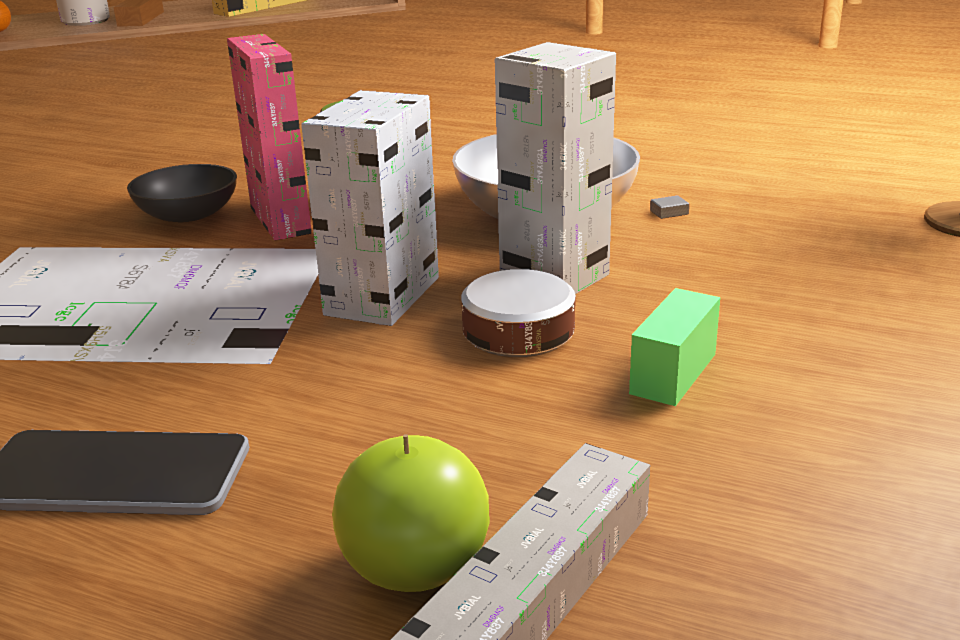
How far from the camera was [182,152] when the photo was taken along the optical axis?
3.925ft

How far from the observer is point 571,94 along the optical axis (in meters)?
0.744

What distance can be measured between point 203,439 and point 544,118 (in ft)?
1.110

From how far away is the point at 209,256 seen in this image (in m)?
0.919

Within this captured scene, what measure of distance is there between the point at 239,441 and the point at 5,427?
169mm

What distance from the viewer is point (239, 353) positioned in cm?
75.5

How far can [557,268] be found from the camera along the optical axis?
0.805m

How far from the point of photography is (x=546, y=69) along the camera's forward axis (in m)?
0.740

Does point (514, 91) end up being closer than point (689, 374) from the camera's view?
No

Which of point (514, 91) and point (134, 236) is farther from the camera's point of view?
point (134, 236)

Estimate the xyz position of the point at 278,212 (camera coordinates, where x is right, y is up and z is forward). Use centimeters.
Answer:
(-18.6, 9.9, 93.7)

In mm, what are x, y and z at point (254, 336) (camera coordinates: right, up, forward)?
(-173, -13, 779)

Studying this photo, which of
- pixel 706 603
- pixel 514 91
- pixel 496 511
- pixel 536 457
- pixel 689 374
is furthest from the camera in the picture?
pixel 514 91

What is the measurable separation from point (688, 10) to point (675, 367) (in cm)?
136.8

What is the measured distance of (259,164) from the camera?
932mm

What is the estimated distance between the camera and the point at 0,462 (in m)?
0.625

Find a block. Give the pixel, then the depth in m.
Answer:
(674, 346), 0.654 m

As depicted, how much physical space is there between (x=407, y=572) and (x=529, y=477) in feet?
0.453
